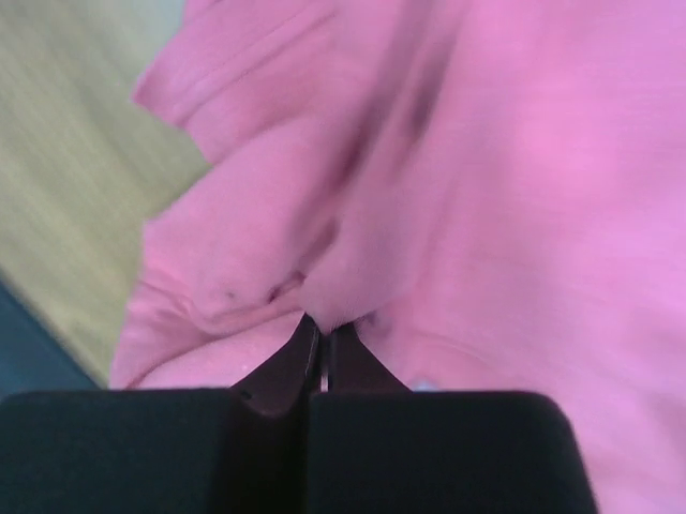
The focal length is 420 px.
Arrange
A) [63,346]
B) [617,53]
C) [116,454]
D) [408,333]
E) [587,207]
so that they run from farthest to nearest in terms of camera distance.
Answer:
[63,346] → [408,333] → [587,207] → [617,53] → [116,454]

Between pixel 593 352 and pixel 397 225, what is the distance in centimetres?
10.3

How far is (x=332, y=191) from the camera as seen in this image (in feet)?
0.52

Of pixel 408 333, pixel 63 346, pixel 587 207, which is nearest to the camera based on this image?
pixel 587 207

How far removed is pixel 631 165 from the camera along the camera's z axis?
5.83 inches

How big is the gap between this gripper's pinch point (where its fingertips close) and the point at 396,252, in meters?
0.03

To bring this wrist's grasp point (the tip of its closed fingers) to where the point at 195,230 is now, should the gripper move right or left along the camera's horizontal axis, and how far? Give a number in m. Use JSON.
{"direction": "left", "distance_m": 0.056}

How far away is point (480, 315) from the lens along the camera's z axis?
0.577 feet

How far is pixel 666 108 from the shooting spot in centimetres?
13.9

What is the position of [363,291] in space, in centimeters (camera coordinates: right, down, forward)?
(0.6, 1.2, 15.2)

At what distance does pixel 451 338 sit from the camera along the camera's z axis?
0.18 m

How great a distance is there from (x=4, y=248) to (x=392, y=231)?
201mm

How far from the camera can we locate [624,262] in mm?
161

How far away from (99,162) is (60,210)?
36mm

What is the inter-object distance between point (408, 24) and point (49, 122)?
0.508ft

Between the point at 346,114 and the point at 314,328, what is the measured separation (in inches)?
3.07

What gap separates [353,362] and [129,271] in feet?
0.52

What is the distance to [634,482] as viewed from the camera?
199 mm

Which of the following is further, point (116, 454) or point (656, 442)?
point (656, 442)

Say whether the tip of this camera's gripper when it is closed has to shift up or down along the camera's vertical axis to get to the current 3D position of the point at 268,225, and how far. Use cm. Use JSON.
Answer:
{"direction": "up", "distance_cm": 3.2}

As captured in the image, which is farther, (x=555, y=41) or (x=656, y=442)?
(x=656, y=442)

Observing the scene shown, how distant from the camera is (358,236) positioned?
0.15 metres

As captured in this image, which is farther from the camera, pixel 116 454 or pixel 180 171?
pixel 180 171

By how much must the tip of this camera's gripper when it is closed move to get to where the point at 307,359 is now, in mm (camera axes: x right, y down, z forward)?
(-3, 3, -54)

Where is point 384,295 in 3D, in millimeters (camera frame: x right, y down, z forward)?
(14, 13, 158)

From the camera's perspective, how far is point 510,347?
0.591 feet

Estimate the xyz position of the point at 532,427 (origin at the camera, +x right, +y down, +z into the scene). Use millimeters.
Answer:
(14, 13, 32)
